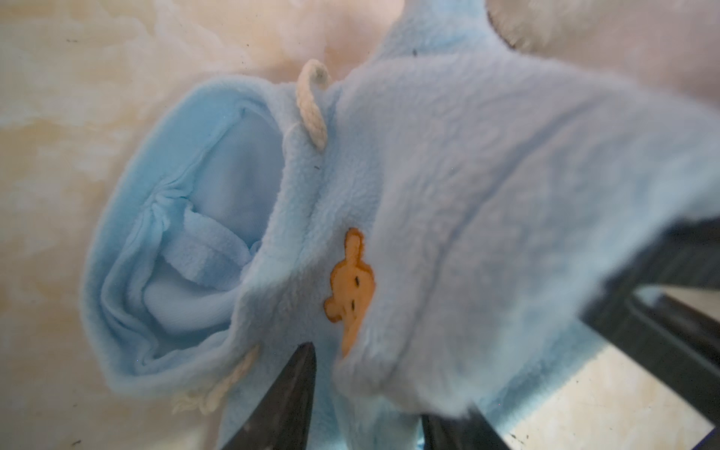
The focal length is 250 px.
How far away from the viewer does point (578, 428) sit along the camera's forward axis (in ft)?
0.555

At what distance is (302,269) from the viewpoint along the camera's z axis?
9.0cm

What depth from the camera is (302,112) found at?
0.088 m

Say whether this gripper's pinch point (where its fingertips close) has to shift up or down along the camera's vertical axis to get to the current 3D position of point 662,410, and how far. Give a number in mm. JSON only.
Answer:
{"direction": "down", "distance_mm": 91}

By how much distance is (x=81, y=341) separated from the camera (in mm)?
102

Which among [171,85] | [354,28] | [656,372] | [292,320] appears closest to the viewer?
[656,372]

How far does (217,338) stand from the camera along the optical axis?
0.099 meters

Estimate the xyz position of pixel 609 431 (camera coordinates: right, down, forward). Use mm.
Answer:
(172, 143, 176)

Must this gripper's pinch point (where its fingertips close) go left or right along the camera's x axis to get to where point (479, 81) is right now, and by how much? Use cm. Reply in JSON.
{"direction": "right", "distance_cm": 2.5}

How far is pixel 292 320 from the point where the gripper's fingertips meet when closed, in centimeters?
2.9

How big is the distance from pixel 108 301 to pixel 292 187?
3.27 inches

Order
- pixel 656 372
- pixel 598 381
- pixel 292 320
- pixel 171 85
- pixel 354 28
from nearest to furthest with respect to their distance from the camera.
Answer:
pixel 656 372 < pixel 292 320 < pixel 171 85 < pixel 354 28 < pixel 598 381

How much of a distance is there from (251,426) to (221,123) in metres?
0.105

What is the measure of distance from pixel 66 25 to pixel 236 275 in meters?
0.126

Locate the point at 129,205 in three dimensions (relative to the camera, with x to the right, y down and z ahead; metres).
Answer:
(-0.094, -0.003, 0.101)

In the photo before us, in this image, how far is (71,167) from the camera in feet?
0.347

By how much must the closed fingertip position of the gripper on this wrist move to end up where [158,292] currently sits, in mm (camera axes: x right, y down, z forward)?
(-83, -21, 8)

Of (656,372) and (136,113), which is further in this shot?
(136,113)

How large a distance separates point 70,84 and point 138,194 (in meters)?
0.057

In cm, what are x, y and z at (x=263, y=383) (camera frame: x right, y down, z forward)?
(-4.0, 6.3, 10.0)

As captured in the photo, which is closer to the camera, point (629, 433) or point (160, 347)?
point (160, 347)

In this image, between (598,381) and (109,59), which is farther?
(598,381)

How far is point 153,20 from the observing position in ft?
0.390

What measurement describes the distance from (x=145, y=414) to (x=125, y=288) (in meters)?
0.052

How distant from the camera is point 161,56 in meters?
0.118

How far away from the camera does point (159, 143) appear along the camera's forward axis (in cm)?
10.4

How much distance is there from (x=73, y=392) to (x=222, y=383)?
62 millimetres
